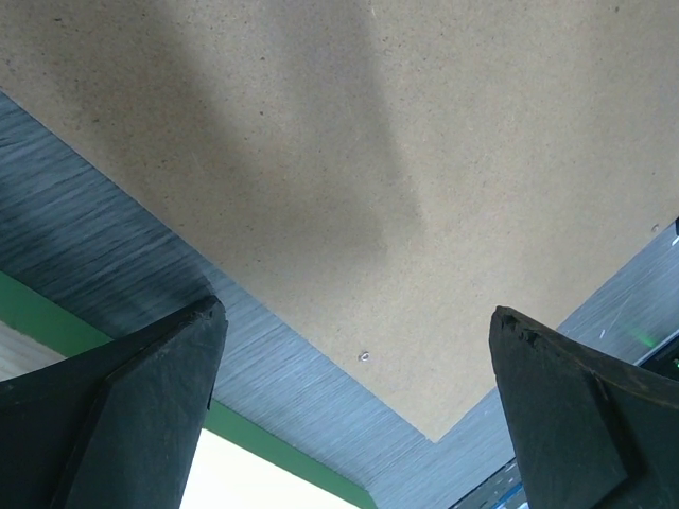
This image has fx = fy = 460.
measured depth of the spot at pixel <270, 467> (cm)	19
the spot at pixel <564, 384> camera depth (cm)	9
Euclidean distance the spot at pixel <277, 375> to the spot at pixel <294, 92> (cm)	11
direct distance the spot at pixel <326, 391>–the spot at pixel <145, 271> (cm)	10
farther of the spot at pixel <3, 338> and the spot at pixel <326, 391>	spot at pixel <326, 391>
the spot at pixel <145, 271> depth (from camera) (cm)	13
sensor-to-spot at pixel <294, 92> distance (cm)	12
